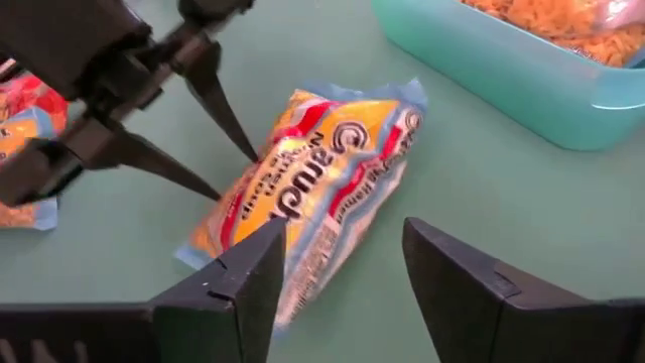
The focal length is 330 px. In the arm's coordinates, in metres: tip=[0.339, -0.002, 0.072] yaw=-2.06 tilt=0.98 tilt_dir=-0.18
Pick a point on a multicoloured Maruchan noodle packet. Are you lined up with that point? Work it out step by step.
Multicoloured Maruchan noodle packet: at (320, 182)
Going straight down, the gripper lands at: (405, 290)
Offset right in the image ≈ -0.026 m
Offset up in the image ≈ 0.046 m
Image right, in the arm's axes = (cos(yaw), sin(yaw)) = (cos(-2.06), sin(-2.06)) = (-0.470, -0.883)
Image up, in the arm's axes = (-sin(yaw), cos(yaw)) = (0.883, -0.470)
Move = offset right × image right + offset up × image up = -0.026 × (-0.470, -0.883) + 0.046 × (0.883, -0.470) = (0.053, 0.001) m
New position = tip + move = (0.339, -0.002) + (0.053, 0.001) = (0.392, -0.001) m
Length of the move = √(0.053² + 0.001²) = 0.053 m
Lined up (within 0.02 m)? 0.053 ≥ 0.02, so no
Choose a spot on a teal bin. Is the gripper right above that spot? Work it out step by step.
Teal bin: at (571, 97)
Going straight down, the gripper lands at: (405, 290)
Offset right in the image ≈ 0.085 m
Offset up in the image ≈ 0.057 m
Image right, in the arm's axes = (cos(yaw), sin(yaw)) = (cos(-2.06), sin(-2.06)) = (-0.470, -0.883)
Image up, in the arm's axes = (-sin(yaw), cos(yaw)) = (0.883, -0.470)
Move = offset right × image right + offset up × image up = 0.085 × (-0.470, -0.883) + 0.057 × (0.883, -0.470) = (0.010, -0.102) m
New position = tip + move = (0.339, -0.002) + (0.010, -0.102) = (0.349, -0.104) m
Length of the move = √(0.010² + (-0.102)²) = 0.102 m
Lined up (within 0.02 m)? 0.102 ≥ 0.02, so no
